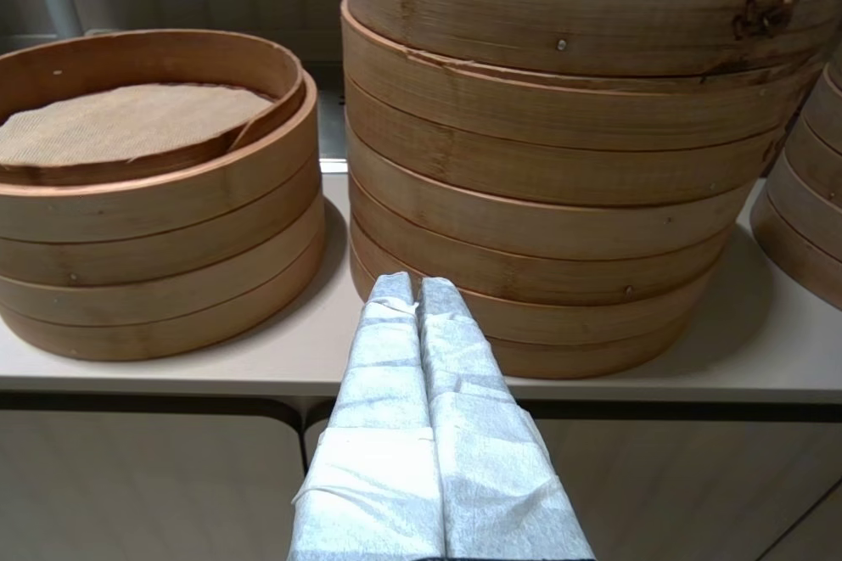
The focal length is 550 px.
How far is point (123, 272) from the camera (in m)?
0.347
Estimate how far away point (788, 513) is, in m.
0.462
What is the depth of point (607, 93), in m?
0.245
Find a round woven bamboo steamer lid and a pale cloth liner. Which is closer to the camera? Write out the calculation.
Round woven bamboo steamer lid: pixel (589, 36), depth ≈ 23.3 cm
Pale cloth liner: pixel (121, 124), depth ≈ 44.6 cm
Compare the depths: 23.3 < 44.6
Answer: round woven bamboo steamer lid
